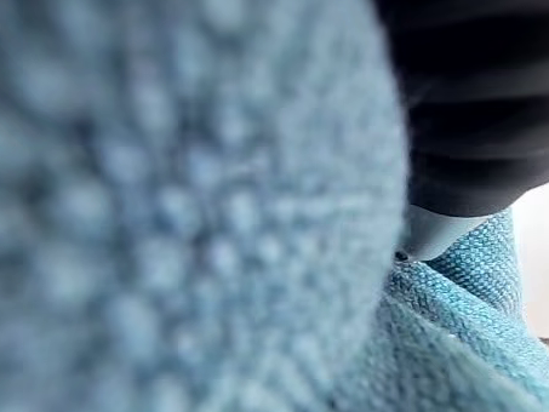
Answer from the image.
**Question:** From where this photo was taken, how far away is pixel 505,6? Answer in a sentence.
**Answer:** I'd estimate 0.049 meters.

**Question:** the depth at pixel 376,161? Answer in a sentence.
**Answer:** It's 0.053 meters away.

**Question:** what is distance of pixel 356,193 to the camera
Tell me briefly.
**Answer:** Estimated at 0.049 meters.

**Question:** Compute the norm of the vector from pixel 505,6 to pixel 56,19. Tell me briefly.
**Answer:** Straight line: 0.052 meters.

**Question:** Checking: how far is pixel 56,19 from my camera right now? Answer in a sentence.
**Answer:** The camera is 0.027 meters from pixel 56,19.

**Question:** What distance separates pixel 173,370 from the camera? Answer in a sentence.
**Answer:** I'd say 0.030 meters.

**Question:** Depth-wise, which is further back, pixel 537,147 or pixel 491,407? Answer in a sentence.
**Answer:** Pixel 537,147 is further away.

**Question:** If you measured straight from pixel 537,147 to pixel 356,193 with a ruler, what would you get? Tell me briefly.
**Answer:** Just about 0.042 meters.

